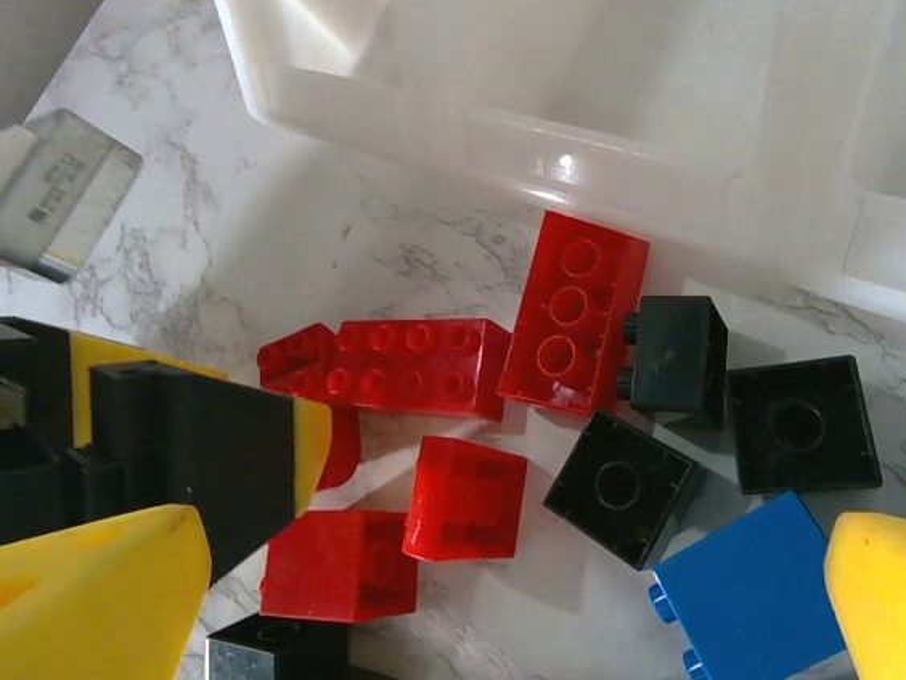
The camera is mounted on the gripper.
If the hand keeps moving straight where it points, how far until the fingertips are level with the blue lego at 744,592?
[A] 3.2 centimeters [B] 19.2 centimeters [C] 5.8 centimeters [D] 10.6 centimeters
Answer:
A
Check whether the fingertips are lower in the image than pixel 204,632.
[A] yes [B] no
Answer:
B
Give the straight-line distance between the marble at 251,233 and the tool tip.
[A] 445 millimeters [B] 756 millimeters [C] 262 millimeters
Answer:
C
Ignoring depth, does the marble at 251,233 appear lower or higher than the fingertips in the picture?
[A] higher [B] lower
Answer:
A
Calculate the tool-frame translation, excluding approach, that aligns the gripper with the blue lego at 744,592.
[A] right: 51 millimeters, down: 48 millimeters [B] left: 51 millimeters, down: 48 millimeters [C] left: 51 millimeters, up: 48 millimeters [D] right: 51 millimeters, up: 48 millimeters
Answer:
A
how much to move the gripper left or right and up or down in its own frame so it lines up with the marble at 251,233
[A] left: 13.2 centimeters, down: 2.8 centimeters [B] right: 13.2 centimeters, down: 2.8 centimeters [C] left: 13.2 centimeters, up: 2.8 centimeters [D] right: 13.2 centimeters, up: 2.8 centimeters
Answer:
A
